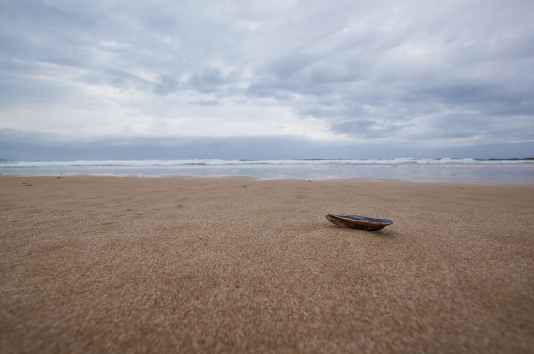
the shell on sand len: 6.0 centimeters
